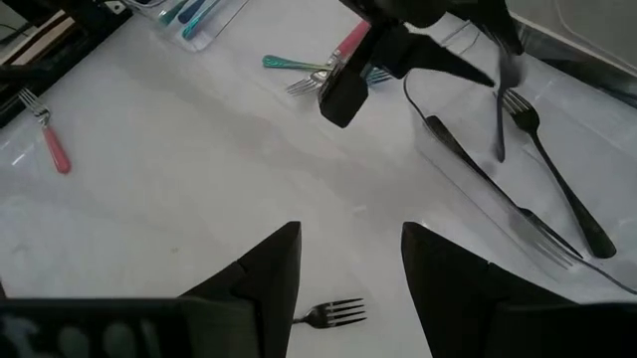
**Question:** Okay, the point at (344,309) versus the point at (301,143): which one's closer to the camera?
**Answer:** the point at (344,309)

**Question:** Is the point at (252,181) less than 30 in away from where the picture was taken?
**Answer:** yes

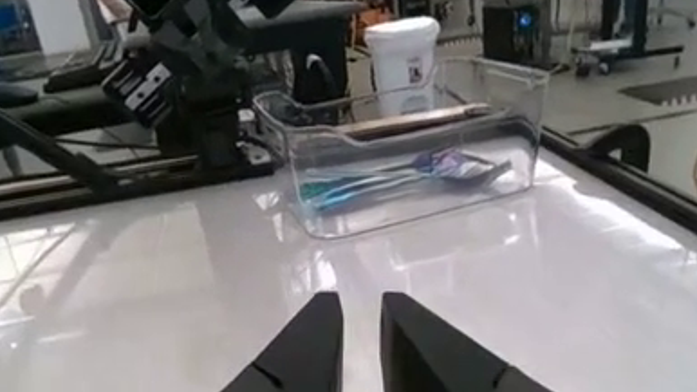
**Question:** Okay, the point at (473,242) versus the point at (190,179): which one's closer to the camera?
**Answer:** the point at (473,242)

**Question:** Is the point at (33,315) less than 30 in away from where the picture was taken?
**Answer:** yes

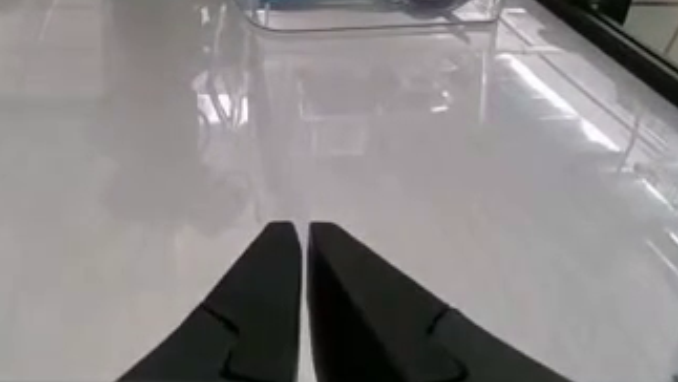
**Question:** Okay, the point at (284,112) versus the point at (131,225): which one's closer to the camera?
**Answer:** the point at (131,225)

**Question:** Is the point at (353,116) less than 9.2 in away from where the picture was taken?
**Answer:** no

